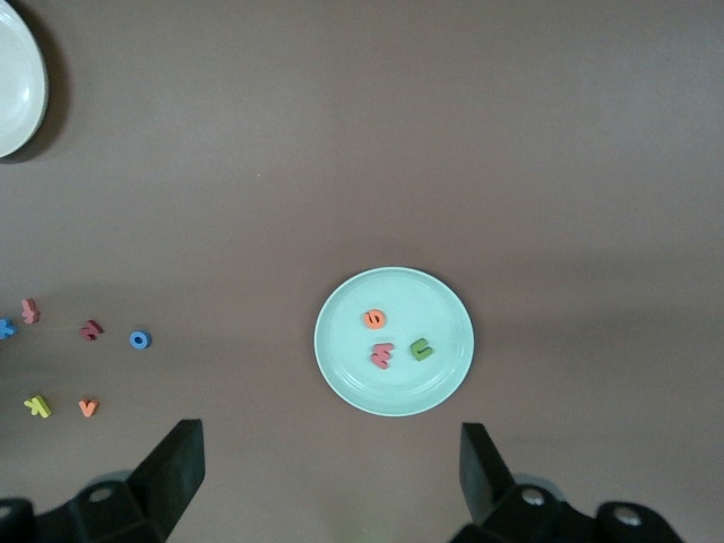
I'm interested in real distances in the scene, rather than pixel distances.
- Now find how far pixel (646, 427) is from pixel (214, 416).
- roughly 0.583 meters
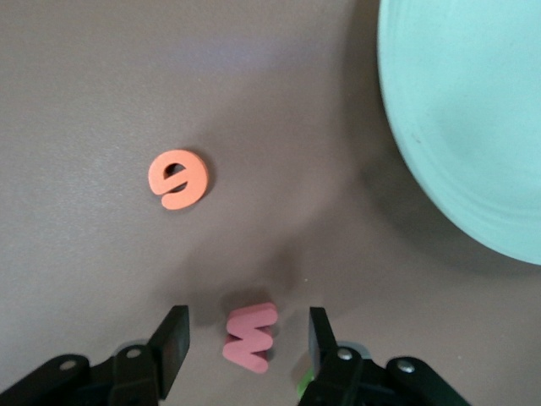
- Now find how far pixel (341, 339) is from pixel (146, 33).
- roughly 0.176 meters
